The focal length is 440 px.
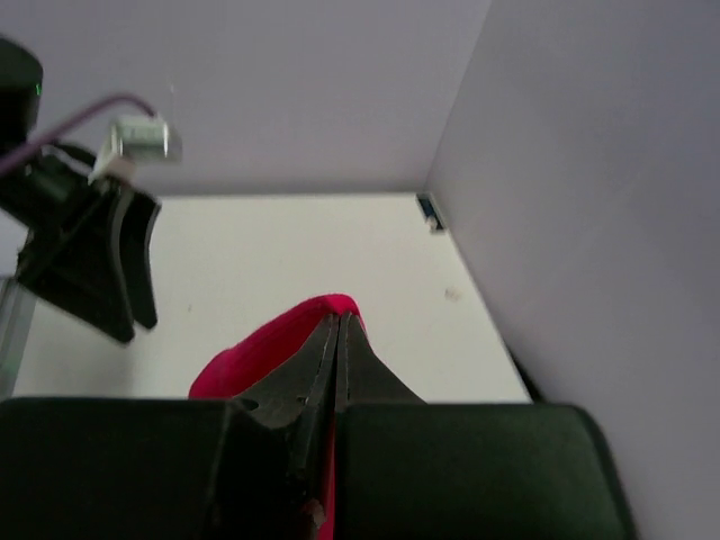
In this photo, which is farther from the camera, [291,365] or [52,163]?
[52,163]

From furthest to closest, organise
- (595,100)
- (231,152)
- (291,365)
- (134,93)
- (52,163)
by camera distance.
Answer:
(231,152) → (134,93) → (595,100) → (52,163) → (291,365)

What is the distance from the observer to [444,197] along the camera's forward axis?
2.972 feet

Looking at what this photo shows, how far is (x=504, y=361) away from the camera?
71.2 cm

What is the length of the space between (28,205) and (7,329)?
373 millimetres

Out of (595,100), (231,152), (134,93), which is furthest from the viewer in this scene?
(231,152)

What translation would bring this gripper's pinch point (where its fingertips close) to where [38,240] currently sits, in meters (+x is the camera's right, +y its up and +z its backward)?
(-0.233, 0.044, -0.174)

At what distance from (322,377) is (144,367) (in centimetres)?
58.6

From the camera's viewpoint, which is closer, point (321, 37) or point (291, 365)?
point (291, 365)

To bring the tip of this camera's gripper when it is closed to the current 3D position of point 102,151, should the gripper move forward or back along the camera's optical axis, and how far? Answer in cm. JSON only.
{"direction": "forward", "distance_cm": 18.5}

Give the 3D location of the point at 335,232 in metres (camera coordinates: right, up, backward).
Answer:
(-0.046, 0.083, -0.828)

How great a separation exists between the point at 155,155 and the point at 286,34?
0.42m

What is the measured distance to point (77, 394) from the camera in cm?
55.4

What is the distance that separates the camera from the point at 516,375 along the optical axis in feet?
2.30

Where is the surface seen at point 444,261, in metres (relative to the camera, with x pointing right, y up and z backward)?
(0.159, 0.029, -0.832)

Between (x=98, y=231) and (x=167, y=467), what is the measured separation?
0.36 meters

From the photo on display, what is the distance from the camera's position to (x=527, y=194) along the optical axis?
0.69 m

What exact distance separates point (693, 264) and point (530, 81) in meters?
0.35

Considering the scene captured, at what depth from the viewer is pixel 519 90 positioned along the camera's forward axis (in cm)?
67.8

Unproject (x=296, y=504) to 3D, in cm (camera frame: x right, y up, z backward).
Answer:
(-0.9, -3.3, -6.3)

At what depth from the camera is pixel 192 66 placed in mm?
666

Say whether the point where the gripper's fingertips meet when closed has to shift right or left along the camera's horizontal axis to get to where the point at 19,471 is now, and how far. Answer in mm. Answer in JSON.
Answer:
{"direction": "left", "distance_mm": 17}

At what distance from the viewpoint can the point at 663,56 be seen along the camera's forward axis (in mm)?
473

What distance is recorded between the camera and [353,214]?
86.7 cm

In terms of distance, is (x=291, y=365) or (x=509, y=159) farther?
(x=509, y=159)

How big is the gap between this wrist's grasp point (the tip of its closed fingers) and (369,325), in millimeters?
562

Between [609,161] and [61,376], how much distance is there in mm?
752
